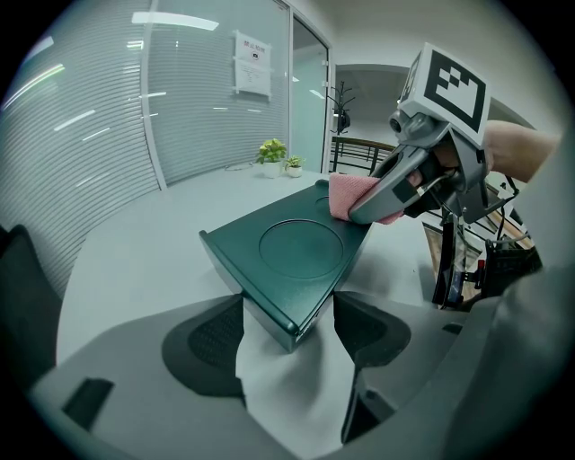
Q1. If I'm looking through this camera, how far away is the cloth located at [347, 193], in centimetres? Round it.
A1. ~14cm

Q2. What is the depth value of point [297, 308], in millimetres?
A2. ~78mm

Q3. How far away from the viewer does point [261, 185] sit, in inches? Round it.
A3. ~18in

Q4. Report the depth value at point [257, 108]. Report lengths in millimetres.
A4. ~751mm

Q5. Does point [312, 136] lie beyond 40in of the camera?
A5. yes

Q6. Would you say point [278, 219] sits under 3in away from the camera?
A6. no

